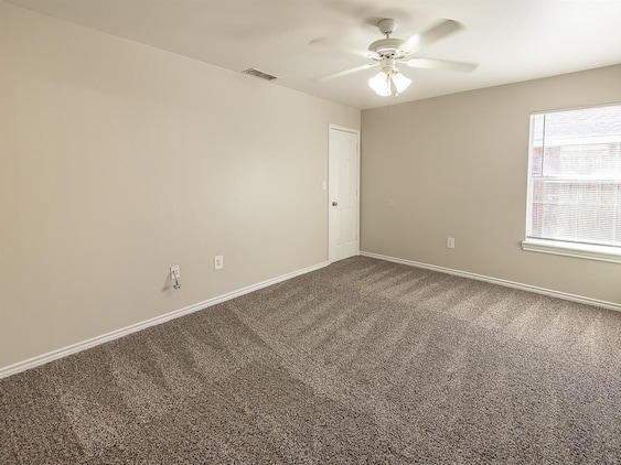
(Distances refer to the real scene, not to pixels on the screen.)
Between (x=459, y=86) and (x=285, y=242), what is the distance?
266cm

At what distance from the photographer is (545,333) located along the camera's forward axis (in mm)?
2791

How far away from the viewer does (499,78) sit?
354 cm

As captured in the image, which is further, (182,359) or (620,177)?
(620,177)

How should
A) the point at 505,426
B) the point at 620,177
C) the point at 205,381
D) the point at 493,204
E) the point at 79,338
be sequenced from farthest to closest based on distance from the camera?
the point at 493,204 → the point at 620,177 → the point at 79,338 → the point at 205,381 → the point at 505,426

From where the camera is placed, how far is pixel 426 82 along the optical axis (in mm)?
3646

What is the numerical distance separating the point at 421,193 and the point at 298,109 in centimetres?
195

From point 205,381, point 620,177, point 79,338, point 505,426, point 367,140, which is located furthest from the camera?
point 367,140

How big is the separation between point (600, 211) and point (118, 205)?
14.3ft

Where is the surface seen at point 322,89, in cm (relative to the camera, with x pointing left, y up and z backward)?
(-14, 167, -401)

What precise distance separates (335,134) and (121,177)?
9.55ft

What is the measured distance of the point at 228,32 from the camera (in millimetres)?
2491

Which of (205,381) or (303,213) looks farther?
(303,213)

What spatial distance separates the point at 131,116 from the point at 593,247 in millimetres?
4361

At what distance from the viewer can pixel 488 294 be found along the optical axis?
3654 mm

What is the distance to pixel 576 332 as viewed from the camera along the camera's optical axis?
9.22ft

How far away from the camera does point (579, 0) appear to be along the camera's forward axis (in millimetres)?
2008

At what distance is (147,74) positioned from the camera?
2751mm

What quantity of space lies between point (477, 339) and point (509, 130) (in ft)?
7.87

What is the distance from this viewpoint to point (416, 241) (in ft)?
15.5

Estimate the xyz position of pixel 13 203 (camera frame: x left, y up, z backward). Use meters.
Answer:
(1.87, 0.18, -2.18)

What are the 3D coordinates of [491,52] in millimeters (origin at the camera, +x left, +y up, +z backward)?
(-1490, 1486, -2812)
